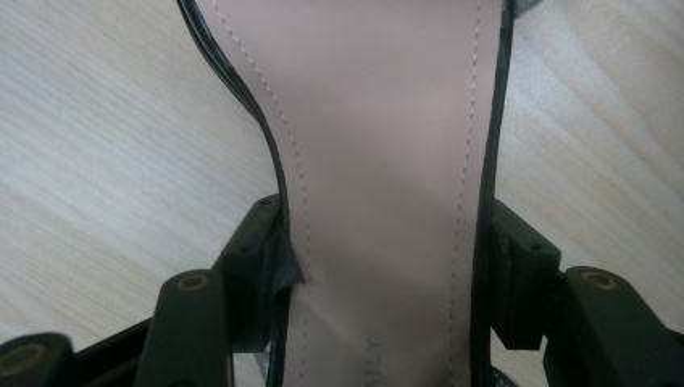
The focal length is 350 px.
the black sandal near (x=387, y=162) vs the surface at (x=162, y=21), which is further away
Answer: The surface at (x=162, y=21).
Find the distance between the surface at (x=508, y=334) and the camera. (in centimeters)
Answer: About 7.3 centimeters.
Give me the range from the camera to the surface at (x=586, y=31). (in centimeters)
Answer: About 10.2 centimeters.
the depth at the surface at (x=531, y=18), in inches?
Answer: About 4.0 inches.
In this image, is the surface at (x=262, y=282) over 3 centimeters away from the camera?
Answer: Yes.
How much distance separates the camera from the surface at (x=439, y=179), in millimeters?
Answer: About 73 millimeters.
